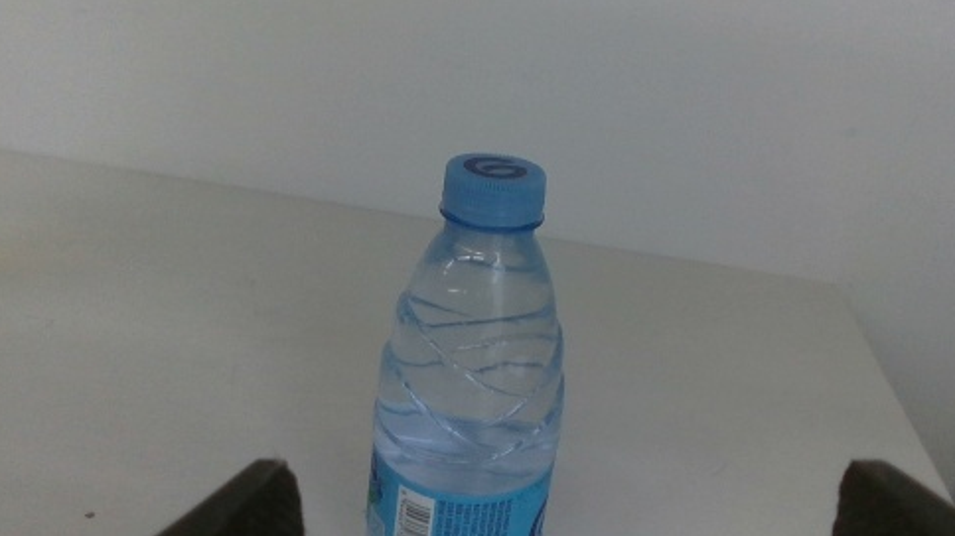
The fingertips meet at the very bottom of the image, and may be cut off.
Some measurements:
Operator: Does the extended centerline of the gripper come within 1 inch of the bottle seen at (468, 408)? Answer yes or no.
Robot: no
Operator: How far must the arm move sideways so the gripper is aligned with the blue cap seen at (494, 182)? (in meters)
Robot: About 0.017 meters left.
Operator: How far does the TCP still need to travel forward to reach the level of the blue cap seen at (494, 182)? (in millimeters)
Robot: About 161 millimeters, forward only.
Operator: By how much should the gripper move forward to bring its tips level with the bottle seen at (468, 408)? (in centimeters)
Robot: 14.6 centimeters or so.
